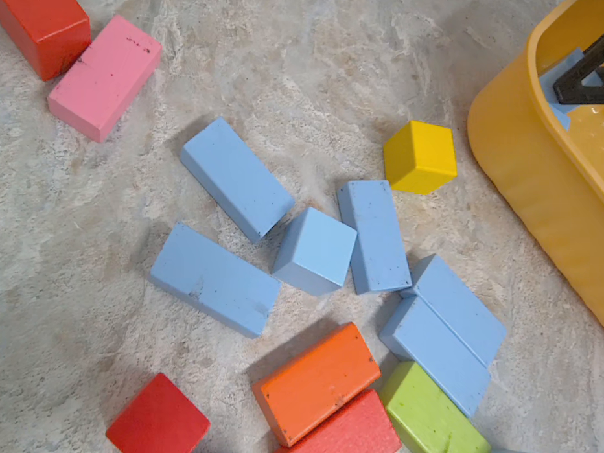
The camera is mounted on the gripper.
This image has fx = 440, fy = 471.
If the orange brick at column 302, row 393 had to go to where the yellow cube at column 419, row 155 is, what would the move be in the camera's left/right, up/down and forward/back directions? I need it in millimetres. A rough figure will do. Use signs: + is right and up and forward.
(69, 109, 42)

Does the yellow cube at column 419, row 155 measure narrower than 60mm? True or false?
true

To bring the green brick at column 437, row 433 to the orange brick at column 302, row 393, is the motion to the right or to the left in the image?
left

quick one: in the image, would the yellow cube at column 419, row 155 go down or up to get to the green brick at column 437, row 433?
down

